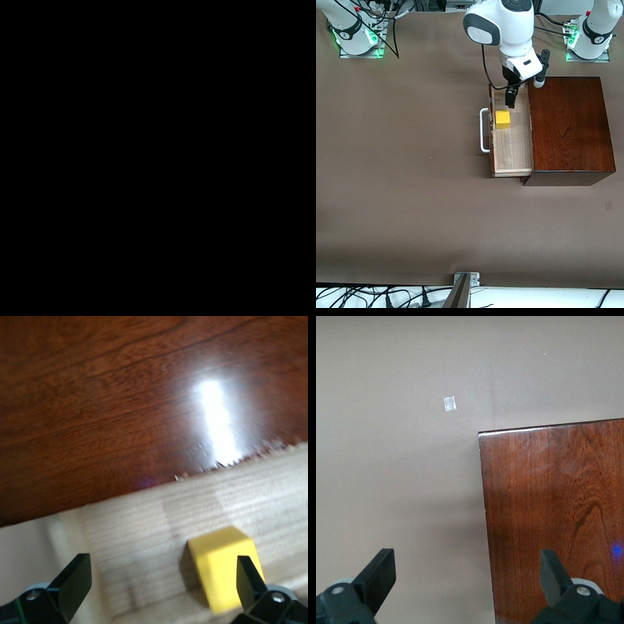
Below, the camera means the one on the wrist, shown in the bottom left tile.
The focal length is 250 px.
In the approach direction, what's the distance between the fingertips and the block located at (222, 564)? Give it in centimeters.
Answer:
Approx. 3.0 cm.
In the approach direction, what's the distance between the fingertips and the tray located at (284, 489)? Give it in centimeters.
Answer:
Approx. 9.3 cm.
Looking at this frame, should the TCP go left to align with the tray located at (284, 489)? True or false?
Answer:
False.
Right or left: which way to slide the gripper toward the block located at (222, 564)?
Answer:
Right.
